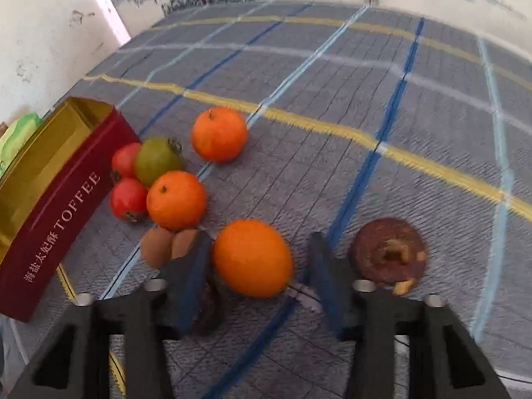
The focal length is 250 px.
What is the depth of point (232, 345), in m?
0.106
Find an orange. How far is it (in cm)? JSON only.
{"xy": [251, 256], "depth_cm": 10.1}
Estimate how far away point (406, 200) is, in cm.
13.2
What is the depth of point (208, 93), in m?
0.251
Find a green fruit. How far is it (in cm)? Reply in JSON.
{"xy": [159, 155], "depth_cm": 16.0}
